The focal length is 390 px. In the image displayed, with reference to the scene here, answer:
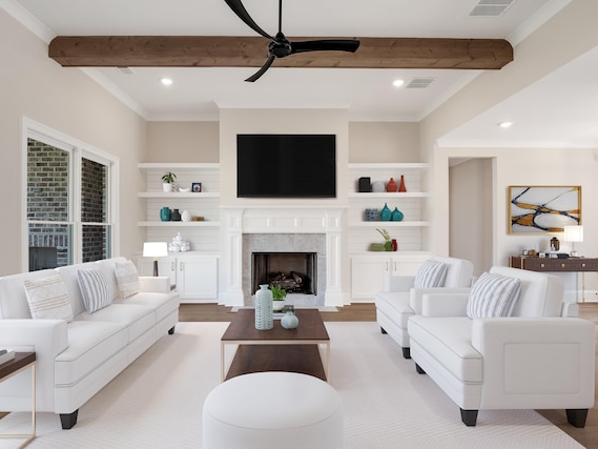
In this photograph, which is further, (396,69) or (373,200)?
(373,200)

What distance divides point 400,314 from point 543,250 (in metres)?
4.04

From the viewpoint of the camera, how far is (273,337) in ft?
9.40

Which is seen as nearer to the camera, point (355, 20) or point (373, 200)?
point (355, 20)

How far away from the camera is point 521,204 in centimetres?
630

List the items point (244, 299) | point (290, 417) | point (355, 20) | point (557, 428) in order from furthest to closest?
point (244, 299), point (355, 20), point (557, 428), point (290, 417)

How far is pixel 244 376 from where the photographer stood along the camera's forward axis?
2039 mm

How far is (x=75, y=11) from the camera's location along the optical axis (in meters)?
3.42

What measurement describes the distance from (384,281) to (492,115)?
285cm

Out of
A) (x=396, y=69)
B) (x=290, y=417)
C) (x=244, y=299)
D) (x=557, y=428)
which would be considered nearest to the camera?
(x=290, y=417)

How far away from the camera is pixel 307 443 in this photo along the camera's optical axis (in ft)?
5.21

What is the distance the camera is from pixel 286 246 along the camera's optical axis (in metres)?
6.00

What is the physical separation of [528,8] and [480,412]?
3.32 meters

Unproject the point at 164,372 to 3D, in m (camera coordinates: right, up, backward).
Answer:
(-1.13, -1.24, -3.19)

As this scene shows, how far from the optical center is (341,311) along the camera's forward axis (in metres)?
5.63

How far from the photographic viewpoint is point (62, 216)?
4.26 m

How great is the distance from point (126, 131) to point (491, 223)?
20.0 ft

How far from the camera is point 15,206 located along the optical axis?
3.40 meters

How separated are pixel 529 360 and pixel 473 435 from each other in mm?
564

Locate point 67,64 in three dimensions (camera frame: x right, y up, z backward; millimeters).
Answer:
(-2422, 1672, -3962)

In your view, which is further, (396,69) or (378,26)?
(396,69)

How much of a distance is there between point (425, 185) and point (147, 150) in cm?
476

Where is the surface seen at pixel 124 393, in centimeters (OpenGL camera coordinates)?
(-128, -124, -278)
